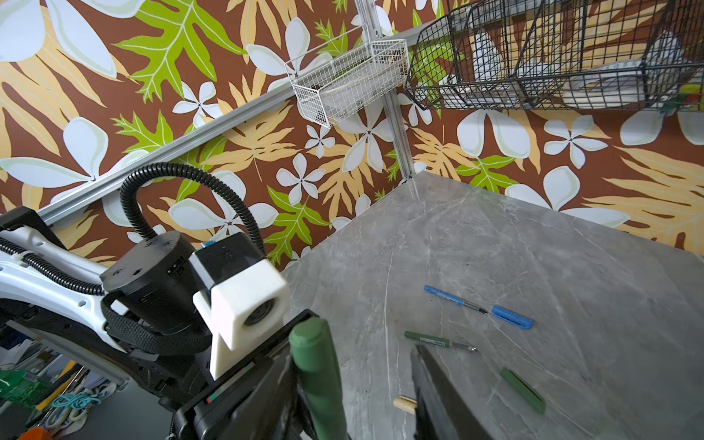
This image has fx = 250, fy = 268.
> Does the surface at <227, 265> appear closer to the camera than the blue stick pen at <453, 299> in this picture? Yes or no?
yes
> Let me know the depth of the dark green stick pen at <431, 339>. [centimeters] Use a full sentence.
The scene depth at the dark green stick pen at <431, 339> is 43.4cm.
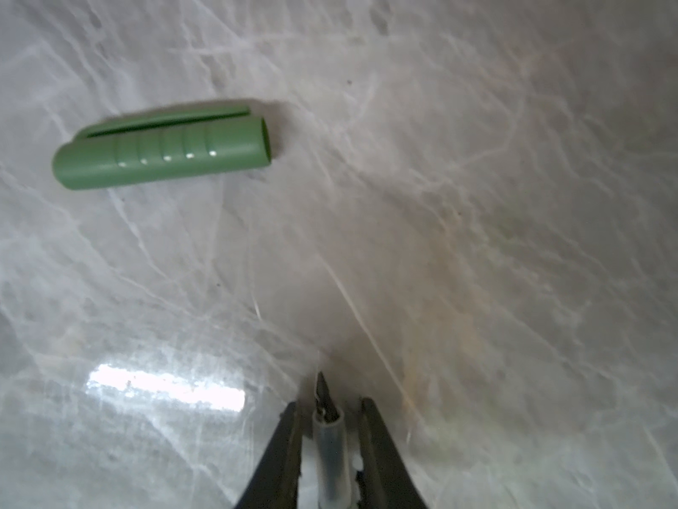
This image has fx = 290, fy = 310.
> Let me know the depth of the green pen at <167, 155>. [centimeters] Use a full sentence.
The scene depth at the green pen at <167, 155> is 7.6cm.
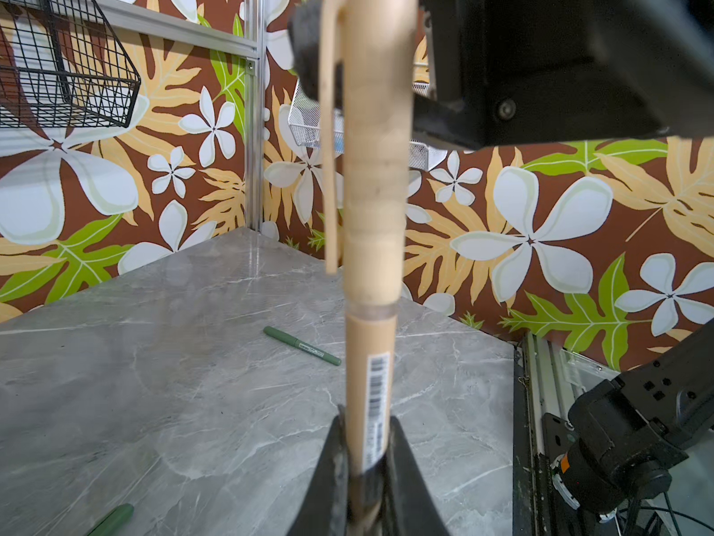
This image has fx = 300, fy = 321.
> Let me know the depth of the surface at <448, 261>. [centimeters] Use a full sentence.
The scene depth at the surface at <448, 261> is 65.3cm.
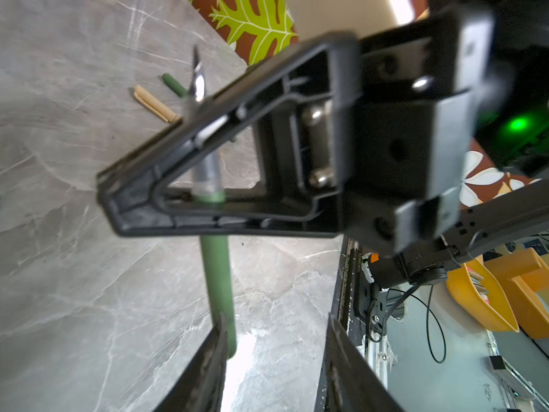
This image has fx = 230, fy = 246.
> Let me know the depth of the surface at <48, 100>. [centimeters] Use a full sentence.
The scene depth at the surface at <48, 100> is 24.1cm.
